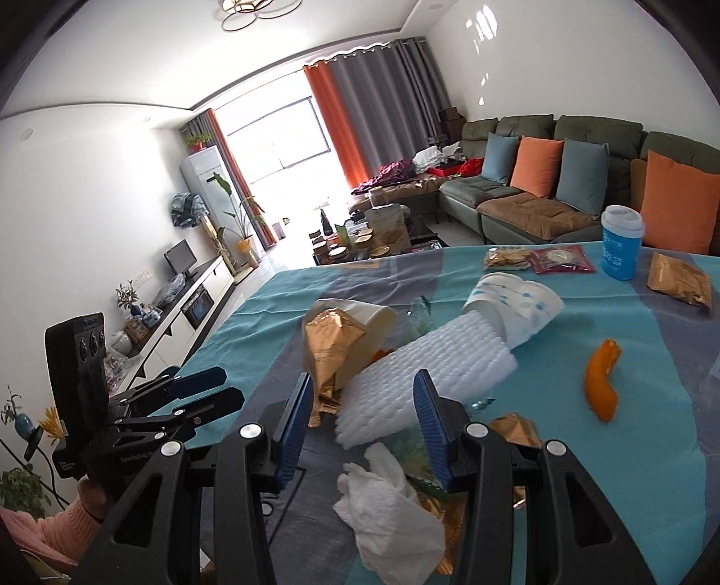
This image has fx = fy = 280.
**Question:** Which object lies further away from the lens, pixel (560, 308) or pixel (303, 524)? Reply in plain English.
**Answer:** Pixel (560, 308) is the more distant one.

**Question:** distance from pixel (303, 524) to pixel (534, 286)? Reply in plain English.
**Answer:** Just about 27.0 centimetres.

**Question:** Work out how far pixel (211, 308) is from pixel (133, 218). Reply in plain English.
**Answer:** Roughly 123.1 centimetres in a straight line.

**Question:** Determine whether pixel (534, 286) or pixel (133, 218) is closer to the camera. Reply in plain English.
**Answer:** Pixel (534, 286) is closest.

**Question:** Say how far pixel (183, 391) is from pixel (560, 308). Reply in plain English.
**Answer:** It comes to 34.5 centimetres.

